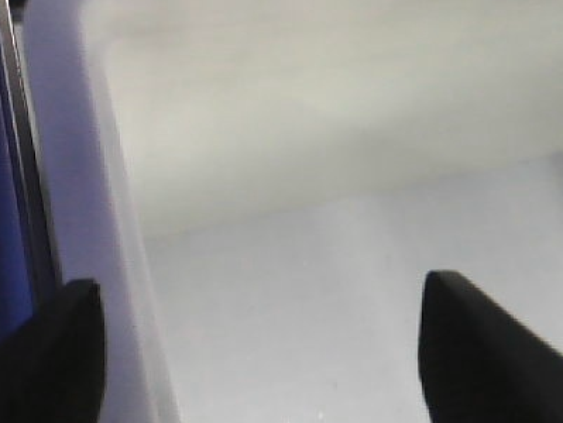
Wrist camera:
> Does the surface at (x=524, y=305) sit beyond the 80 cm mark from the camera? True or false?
false
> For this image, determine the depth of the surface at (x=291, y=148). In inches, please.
~11.6 in
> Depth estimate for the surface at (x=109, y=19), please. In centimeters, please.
~16.8 cm
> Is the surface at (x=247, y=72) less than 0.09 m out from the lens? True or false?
false
